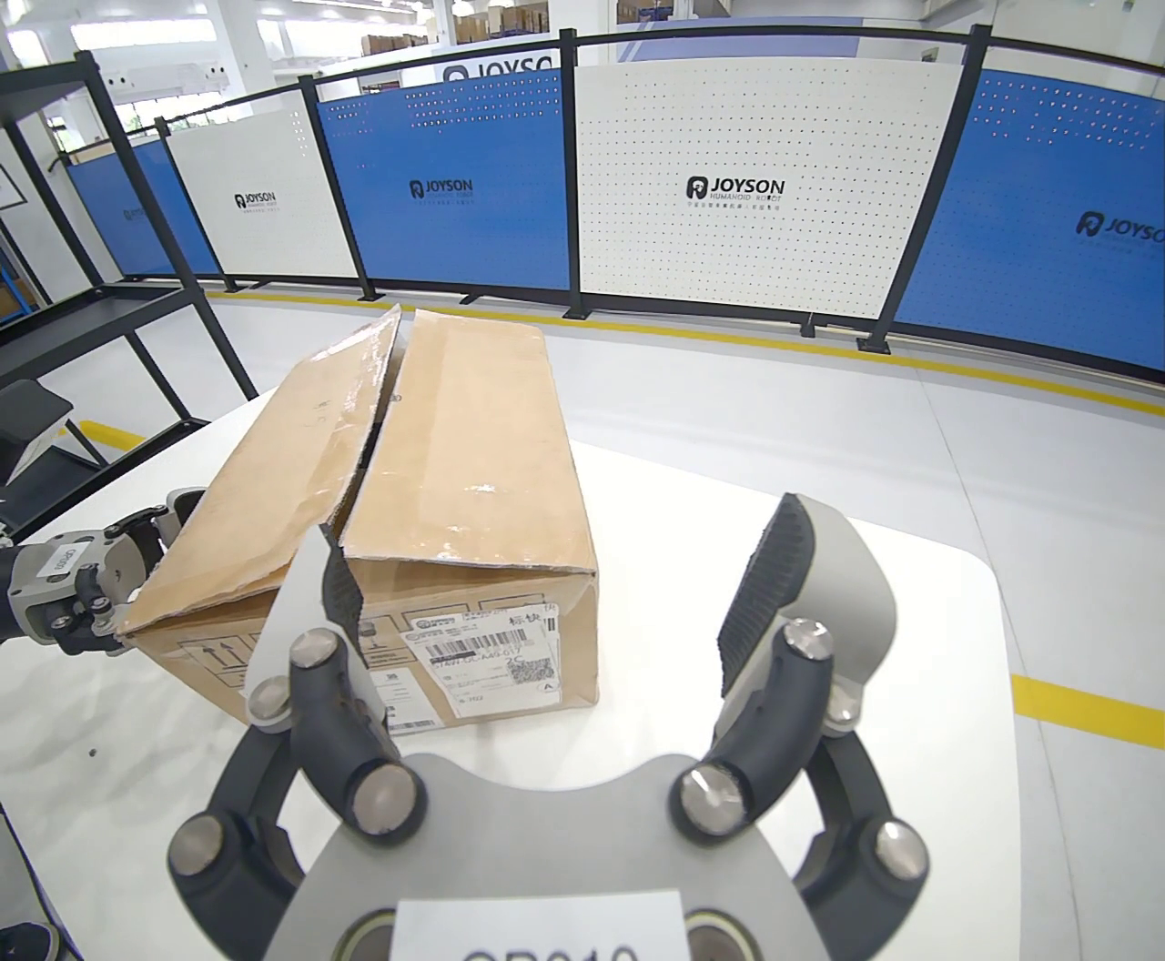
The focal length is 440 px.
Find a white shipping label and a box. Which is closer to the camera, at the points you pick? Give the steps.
White shipping label: pixel (495, 662), depth ≈ 25.8 cm
Box: pixel (462, 605), depth ≈ 21.9 cm
Depths: 21.9 < 25.8
Closer to the camera: box
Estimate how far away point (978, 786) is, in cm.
25.8
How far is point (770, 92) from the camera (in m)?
1.649
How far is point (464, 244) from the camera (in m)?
2.442
